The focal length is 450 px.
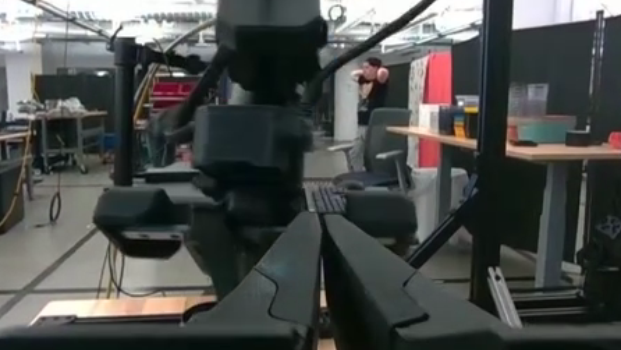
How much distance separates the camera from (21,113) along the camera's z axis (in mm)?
4782

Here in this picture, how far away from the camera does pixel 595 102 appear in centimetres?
266.8

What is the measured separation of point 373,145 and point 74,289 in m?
2.43

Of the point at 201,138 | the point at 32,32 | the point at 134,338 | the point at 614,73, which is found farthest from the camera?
the point at 32,32

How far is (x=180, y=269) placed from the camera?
9.941 feet

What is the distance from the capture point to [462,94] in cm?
351.7

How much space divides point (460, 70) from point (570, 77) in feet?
2.85

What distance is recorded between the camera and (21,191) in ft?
13.15

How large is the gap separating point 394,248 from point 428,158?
3561 millimetres

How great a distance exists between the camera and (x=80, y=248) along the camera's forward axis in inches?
134.80

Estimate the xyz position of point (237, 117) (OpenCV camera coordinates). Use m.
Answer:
(-0.037, -0.029, 0.225)

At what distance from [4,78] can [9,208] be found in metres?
1.84

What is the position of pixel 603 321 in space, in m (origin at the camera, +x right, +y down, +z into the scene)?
(0.511, 0.255, 0.832)

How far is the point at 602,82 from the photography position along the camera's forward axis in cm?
264.6

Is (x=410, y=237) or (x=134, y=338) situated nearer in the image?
(x=134, y=338)

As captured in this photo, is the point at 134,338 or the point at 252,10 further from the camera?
the point at 252,10

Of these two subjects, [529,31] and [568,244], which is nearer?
[568,244]

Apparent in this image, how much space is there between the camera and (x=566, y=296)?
35.07 inches

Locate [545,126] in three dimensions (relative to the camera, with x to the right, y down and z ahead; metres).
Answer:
(1.188, -0.251, 2.359)

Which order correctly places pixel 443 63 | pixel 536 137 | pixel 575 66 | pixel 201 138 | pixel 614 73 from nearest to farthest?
pixel 201 138, pixel 536 137, pixel 614 73, pixel 575 66, pixel 443 63

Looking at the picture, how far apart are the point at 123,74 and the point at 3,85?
4.76 m

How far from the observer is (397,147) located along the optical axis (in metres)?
3.85

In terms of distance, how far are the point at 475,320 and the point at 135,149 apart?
1.25m
